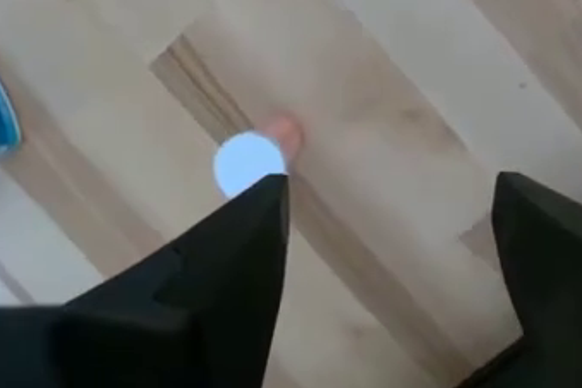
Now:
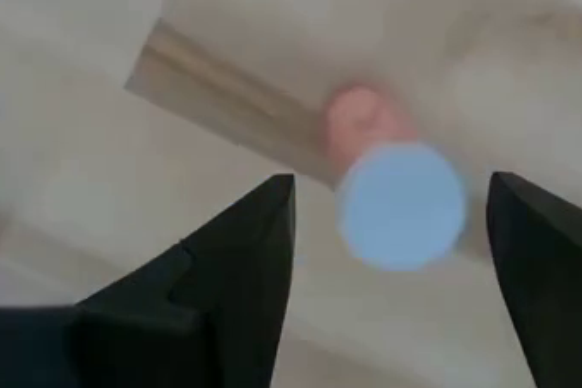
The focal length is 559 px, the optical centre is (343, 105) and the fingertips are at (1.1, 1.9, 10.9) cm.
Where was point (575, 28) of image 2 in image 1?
[435, 132]
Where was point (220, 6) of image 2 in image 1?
[219, 40]
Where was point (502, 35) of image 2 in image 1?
[382, 116]
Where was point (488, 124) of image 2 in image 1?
[360, 173]
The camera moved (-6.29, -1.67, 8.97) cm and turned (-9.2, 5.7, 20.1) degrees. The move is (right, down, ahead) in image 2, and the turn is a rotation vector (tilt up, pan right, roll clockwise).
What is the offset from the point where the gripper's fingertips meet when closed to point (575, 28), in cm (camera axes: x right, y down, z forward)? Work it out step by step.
Match in image 1: (435, 132)
Lens distortion: small
Corrected for the turn = (435, 132) rotated by (9.2, -5.7, -20.1) degrees = (368, 20)
Disparity in x = 368 - 575 = -207 px
Pixels from centre = 368 - 343 = 25 px
Depth = (focal length * move right - pixels from centre * move ahead) / disparity = (559 * (-6.29) - 25 * 8.97) / (-207) = (-3516.11 - 224.25) / (-207) = -3740.36 / (-207) = 18.1 cm
Right of the camera = (x - centre x) * depth / focal length = (575 - 343) * 18.1 / 559 = 7.5 cm
Down from the camera = (y - centre y) * depth / focal length = (28 - 105) * 18.1 / 559 = -2.5 cm
From the fingertips = (right, down, depth) - fingertips = (7.5, -2.5, 18.1) - (1.1, 1.9, 10.9) = (6.4, -4.4, 7.2) cm
Between the fingers? no
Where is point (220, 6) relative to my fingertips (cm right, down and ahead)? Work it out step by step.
Match in image 1: (219, 40)
Lens distortion: small
Corrected for the turn = (219, 40) rotated by (9.2, -5.7, -20.1) degrees = (124, 5)
Disparity in x = 124 - 220 = -96 px
Pixels from centre = 124 - 343 = -219 px
Depth = (focal length * move right - pixels from centre * move ahead) / disparity = (559 * (-6.29) - (-219) * 8.97) / (-96) = (-3516.11 - (-1964.43)) / (-96) = -1551.68 / (-96) = 16.2 cm
Right of the camera = (x - centre x) * depth / focal length = (220 - 343) * 16.2 / 559 = -3.6 cm
Down from the camera = (y - centre y) * depth / focal length = (6 - 105) * 16.2 / 559 = -2.9 cm
From the fingertips = (right, down, depth) - fingertips = (-3.6, -2.9, 16.2) - (1.1, 1.9, 10.9) = (-4.7, -4.8, 5.3) cm
Between the fingers? no
